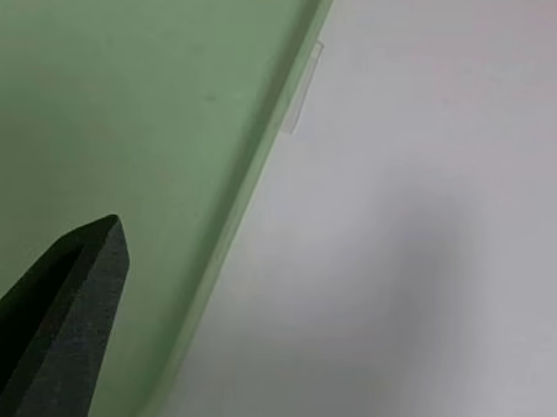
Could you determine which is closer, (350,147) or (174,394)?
(174,394)

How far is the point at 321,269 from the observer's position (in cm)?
20.6

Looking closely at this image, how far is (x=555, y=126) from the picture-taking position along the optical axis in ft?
0.774

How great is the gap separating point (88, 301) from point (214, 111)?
0.117 m

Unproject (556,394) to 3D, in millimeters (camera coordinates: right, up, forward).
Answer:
(75, -50, 205)

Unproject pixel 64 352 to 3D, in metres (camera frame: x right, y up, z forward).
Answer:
(-0.025, -0.017, 0.095)

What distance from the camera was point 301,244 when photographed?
0.208m

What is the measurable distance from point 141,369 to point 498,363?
9.2 centimetres

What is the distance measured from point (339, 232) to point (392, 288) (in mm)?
20

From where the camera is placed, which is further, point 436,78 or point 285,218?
point 436,78

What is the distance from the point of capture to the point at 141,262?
197mm

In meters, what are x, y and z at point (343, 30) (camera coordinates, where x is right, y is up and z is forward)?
(0.019, 0.051, 0.234)

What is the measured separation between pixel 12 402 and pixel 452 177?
163mm

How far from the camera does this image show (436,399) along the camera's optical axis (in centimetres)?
19.9

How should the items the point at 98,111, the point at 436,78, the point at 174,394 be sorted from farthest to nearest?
the point at 436,78 > the point at 98,111 > the point at 174,394

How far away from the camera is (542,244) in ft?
0.724

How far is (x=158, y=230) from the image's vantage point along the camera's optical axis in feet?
0.657

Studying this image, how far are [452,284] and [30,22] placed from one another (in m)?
0.128

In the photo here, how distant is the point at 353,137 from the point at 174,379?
0.082 metres

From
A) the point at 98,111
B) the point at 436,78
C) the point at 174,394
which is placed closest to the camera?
the point at 174,394

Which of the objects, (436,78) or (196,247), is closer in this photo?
(196,247)

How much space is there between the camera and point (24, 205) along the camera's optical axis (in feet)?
0.645

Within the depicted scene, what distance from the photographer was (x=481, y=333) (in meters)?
0.208
